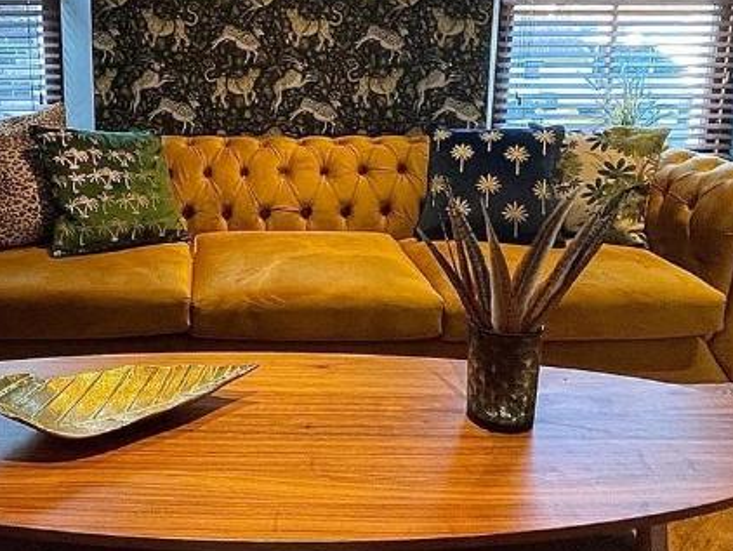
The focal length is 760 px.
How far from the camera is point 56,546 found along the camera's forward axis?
131cm

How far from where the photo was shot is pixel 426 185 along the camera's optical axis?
9.45ft

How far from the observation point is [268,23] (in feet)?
9.88

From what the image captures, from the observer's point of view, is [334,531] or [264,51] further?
[264,51]

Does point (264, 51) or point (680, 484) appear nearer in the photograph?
point (680, 484)

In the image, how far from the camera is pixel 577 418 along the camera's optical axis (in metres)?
1.60

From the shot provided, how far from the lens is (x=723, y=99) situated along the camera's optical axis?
3917mm

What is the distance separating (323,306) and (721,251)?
1.23 metres

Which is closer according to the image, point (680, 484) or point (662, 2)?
point (680, 484)

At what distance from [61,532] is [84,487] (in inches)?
4.5

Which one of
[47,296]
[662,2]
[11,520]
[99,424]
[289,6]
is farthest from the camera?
[662,2]

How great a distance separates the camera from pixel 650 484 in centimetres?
138

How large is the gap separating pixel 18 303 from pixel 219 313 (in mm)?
592

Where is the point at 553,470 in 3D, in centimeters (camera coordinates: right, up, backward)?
(29, -31, -140)

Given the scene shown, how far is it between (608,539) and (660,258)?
4.67ft

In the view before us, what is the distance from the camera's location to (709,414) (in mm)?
1655

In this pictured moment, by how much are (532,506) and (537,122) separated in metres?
2.76

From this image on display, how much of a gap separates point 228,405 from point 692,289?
1.58m

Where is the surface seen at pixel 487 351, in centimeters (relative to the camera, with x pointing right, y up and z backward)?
(20, -13, -149)

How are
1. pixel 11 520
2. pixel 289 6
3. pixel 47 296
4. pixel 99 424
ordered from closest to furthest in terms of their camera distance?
pixel 11 520 < pixel 99 424 < pixel 47 296 < pixel 289 6

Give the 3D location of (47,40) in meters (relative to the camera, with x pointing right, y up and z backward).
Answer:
(-1.50, 1.10, -3.23)

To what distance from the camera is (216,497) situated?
1205 millimetres

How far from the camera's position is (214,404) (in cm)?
151
